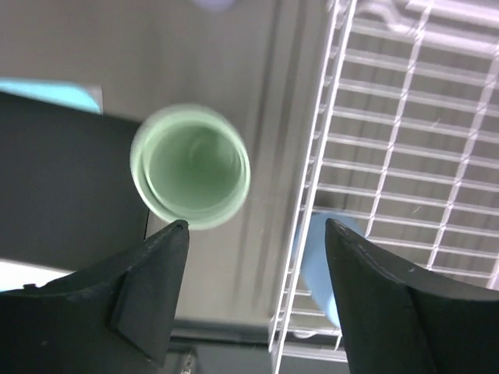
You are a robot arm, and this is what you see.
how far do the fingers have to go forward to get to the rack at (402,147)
0.188 metres
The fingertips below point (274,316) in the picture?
no
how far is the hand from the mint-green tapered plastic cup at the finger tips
0.221 metres
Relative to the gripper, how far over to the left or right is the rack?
0.174 metres right
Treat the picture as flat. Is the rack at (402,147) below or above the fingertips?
above
